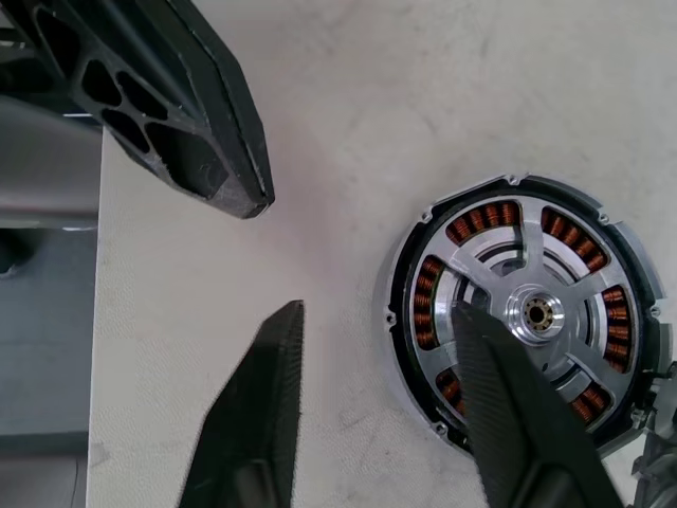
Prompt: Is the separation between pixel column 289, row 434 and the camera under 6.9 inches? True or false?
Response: true

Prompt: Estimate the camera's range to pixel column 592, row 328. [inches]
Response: approximately 5.1 inches

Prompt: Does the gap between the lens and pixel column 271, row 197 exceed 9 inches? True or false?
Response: false

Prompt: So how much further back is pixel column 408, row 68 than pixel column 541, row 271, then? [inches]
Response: approximately 1.8 inches

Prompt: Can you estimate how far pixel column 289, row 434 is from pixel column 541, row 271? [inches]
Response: approximately 3.8 inches

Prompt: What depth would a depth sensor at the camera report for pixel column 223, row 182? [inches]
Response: approximately 3.5 inches

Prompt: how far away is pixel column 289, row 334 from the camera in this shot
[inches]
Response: approximately 3.2 inches

